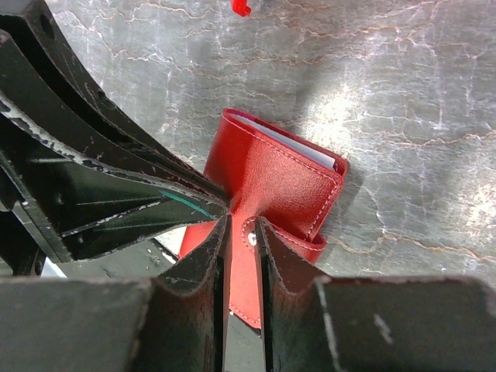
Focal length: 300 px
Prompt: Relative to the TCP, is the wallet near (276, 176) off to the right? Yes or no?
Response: yes

